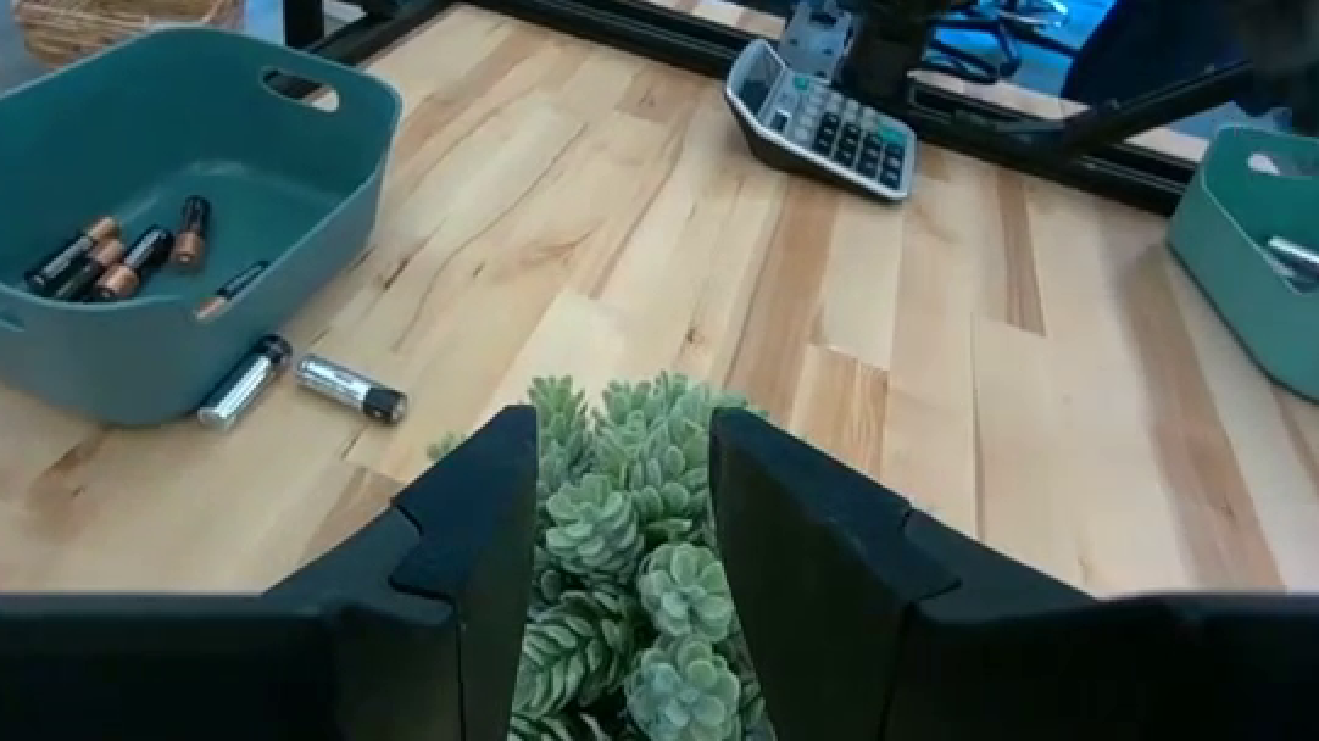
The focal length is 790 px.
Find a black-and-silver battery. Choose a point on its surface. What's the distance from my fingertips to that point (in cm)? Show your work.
Where the fingertips would meet: at (632, 447), depth ≈ 11.0 cm
Black-and-silver battery: at (325, 376), depth ≈ 33.8 cm
Forward = object depth − fingertip depth = 33.8 − 11.0 = 22.8 cm
Right of the fingertips ≈ -11.0 cm
Down from the fingertips ≈ 1.0 cm
Total distance = √(forward² + right² + down²) = √(22.8² + (-11.0)² + 1.0²) = 25.3 cm
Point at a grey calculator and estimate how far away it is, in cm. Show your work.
Location: (820, 135)
Opposite edges: (727, 79), (907, 186)
Apparent size = √((907 − 727)² + (186 − 79)²) = 209 px
Real size ≈ 14.6 cm
Depth = focal length × real size ÷ apparent size = 790 × 14.6 ÷ 209 = 55.2 cm
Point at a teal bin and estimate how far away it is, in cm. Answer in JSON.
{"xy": [157, 123], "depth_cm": 41.6}
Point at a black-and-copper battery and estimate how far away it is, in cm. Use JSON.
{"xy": [49, 274], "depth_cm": 35.9}
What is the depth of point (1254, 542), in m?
0.359
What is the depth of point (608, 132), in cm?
56.1
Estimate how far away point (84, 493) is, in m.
0.290
